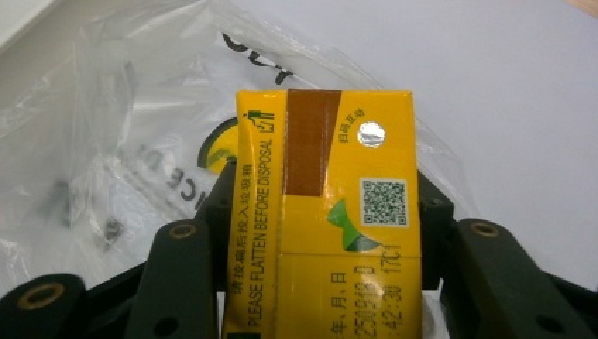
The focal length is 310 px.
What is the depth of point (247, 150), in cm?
8.0
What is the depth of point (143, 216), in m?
0.21
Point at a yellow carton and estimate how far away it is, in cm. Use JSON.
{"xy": [325, 257], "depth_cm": 7.3}
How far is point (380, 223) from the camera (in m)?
0.07
